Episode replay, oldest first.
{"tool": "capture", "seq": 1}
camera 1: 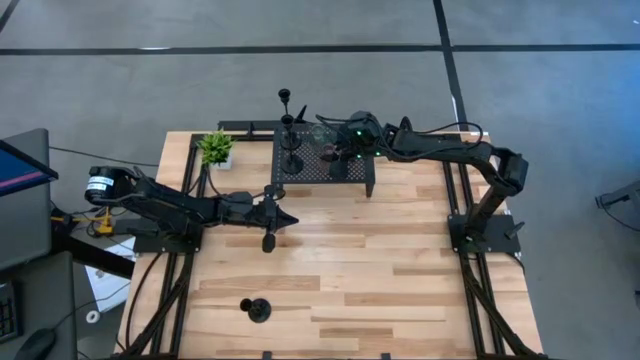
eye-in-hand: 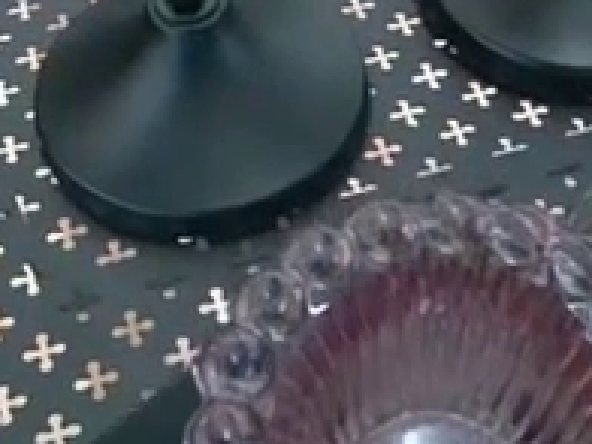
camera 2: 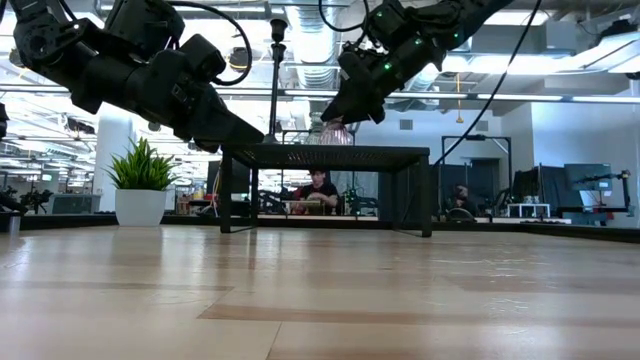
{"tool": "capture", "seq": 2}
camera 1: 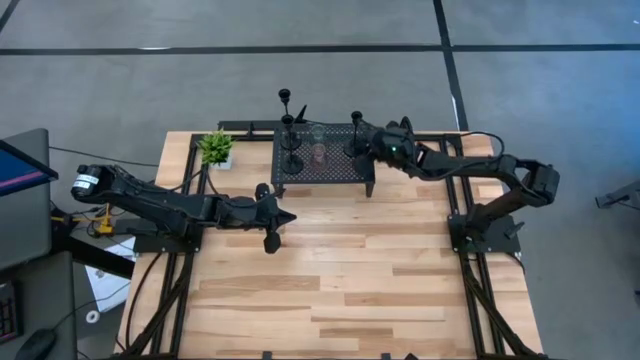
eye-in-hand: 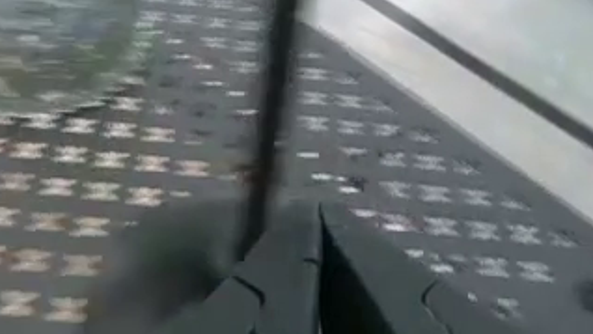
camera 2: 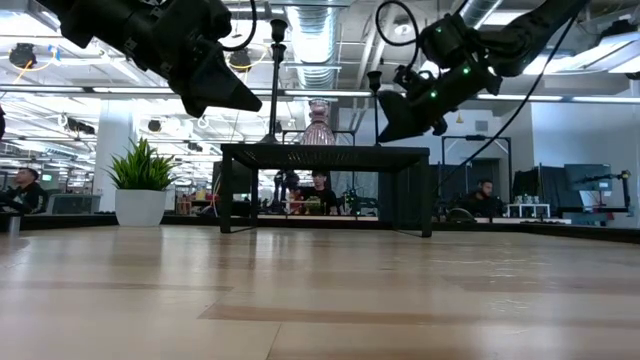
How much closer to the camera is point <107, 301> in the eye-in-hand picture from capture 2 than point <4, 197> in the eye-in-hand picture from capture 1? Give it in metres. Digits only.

0.056

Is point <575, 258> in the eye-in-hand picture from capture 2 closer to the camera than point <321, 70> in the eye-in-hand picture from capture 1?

yes

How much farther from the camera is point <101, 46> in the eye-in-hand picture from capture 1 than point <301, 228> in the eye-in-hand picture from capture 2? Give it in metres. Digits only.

0.107

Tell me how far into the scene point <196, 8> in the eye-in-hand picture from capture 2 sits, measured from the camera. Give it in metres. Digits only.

0.214

